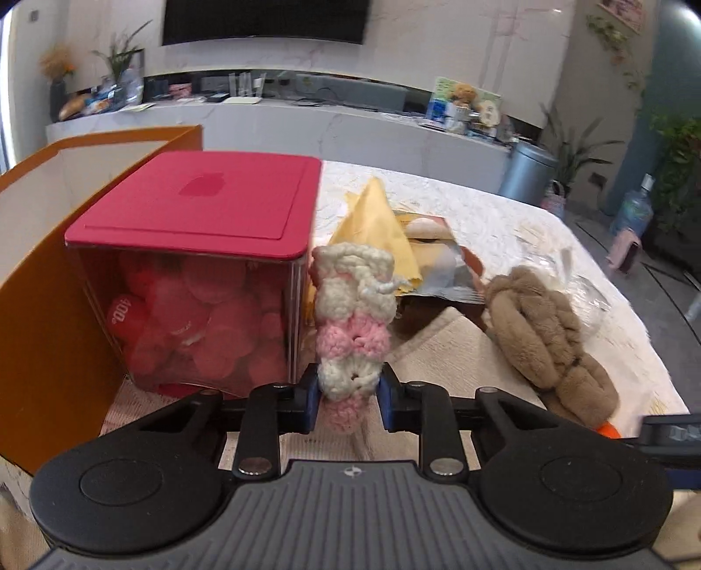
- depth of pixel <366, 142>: 152 cm
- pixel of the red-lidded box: <197, 211>
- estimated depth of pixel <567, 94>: 141 cm
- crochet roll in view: Yes
